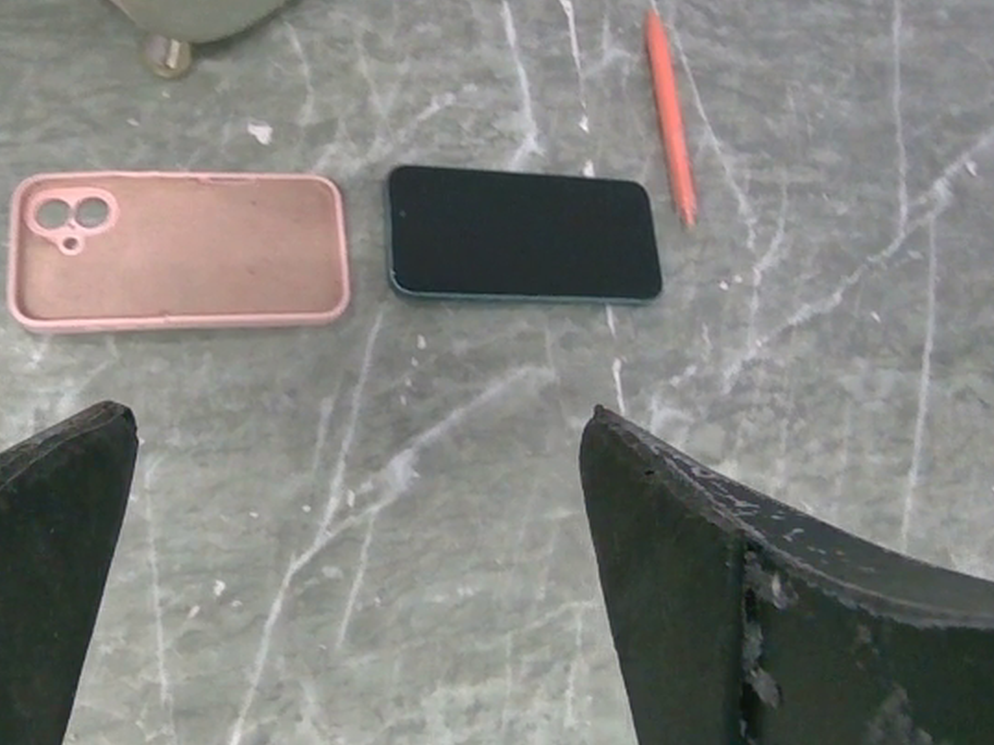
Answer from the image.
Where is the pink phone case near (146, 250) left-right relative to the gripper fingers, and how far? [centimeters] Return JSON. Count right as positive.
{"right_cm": -10.9}
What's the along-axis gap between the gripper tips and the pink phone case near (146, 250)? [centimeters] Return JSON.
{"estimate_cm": 18.2}
